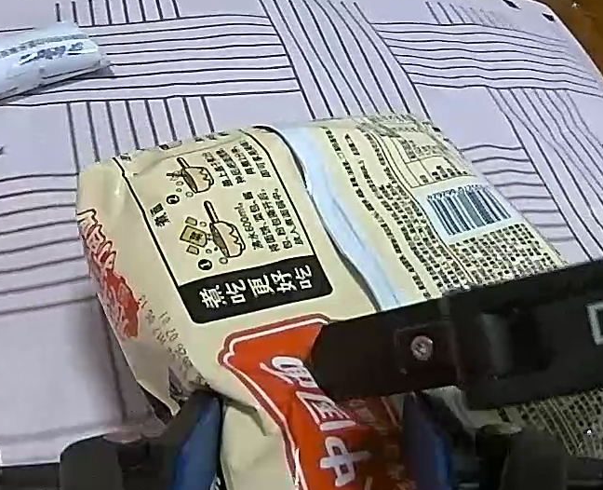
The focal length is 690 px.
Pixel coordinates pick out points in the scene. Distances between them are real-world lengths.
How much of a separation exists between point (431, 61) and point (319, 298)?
32.0 cm

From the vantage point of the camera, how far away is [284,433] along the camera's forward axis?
5.25 inches

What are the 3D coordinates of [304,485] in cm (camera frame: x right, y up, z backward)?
(0.1, -4.7, -13.1)

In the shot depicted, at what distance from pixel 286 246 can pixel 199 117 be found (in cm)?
20.8

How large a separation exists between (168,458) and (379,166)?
0.346 ft

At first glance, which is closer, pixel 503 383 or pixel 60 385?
pixel 503 383

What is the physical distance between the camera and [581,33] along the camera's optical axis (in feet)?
5.29

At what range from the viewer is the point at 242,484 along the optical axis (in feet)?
0.42

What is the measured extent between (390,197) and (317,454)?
0.07 meters

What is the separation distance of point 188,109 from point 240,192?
20.3 centimetres

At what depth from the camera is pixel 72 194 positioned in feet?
0.98

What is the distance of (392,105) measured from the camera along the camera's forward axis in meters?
0.41

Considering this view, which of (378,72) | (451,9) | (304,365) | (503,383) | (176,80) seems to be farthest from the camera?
(451,9)

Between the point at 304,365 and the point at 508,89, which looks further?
the point at 508,89

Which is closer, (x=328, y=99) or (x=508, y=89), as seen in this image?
(x=328, y=99)

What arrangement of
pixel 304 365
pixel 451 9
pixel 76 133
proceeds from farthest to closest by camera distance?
1. pixel 451 9
2. pixel 76 133
3. pixel 304 365

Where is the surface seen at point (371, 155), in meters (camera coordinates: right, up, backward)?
(0.019, 0.024, -0.187)

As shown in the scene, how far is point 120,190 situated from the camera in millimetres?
168

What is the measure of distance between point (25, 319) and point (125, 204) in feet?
0.39

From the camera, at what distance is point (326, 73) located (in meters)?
0.41

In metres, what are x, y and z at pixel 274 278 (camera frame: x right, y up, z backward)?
(-0.006, -0.008, -0.165)

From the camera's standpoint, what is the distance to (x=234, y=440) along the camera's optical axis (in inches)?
5.20

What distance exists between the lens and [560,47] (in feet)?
1.70
